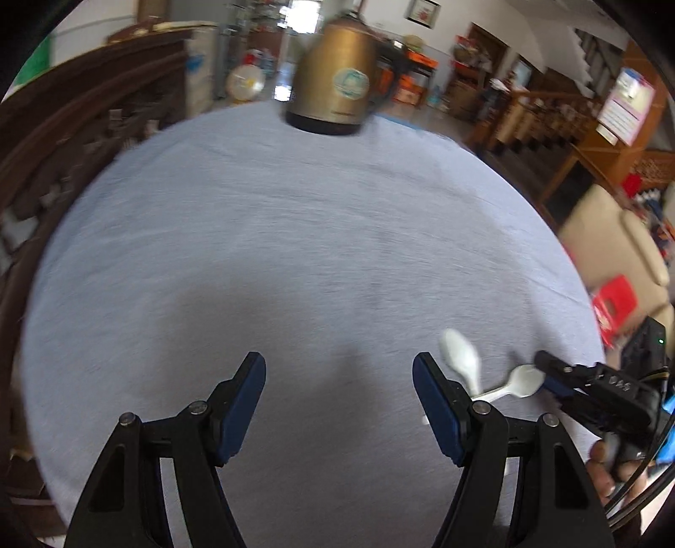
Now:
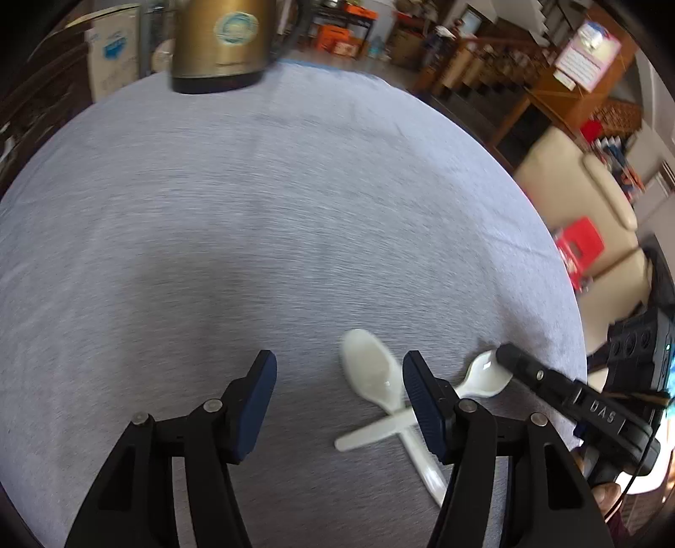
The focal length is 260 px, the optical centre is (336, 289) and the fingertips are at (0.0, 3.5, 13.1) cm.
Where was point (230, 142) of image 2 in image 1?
[354, 183]
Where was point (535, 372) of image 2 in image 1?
[563, 367]
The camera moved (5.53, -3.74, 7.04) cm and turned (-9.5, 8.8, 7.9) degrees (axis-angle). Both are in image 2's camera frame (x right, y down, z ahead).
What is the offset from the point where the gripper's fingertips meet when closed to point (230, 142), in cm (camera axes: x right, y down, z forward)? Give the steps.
Same point in image 1: (354, 183)
Lens distortion: too large to triangulate
Depth ~ 19.6 cm
Right of the camera ~ -9.8 cm
Down from the camera ~ -13.6 cm
Offset = (right, down, depth) - fingertips = (-9.8, -13.6, 19.6) - (0.0, 3.5, 13.1) = (-9.8, -17.1, 6.5) cm
Between the fingers? no
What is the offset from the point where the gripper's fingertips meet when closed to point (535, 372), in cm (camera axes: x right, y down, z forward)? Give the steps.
Same point in image 1: (563, 367)
Lens distortion: large, but it mostly cancels out here
With the camera's turn undone = (563, 367) rotated by (9.5, -8.8, -7.9) degrees = (501, 291)
Shift in y = 291 - 372 = -81 px
Pixels from centre = 291 - 289 = 2 px
Depth = (focal length * move down - pixels from centre * move ahead) / shift = (260 * (-3.74) - 2 * 7.04) / (-81) = (-972.4 - 14.08) / (-81) = -986.48 / (-81) = 12.2 cm
Right of the camera ~ 12.5 cm
Down from the camera ~ 5.2 cm
Offset = (right, down, depth) - fingertips = (12.5, 5.2, 12.2) - (0.0, 3.5, 13.1) = (12.5, 1.7, -0.9) cm
Between the fingers? no
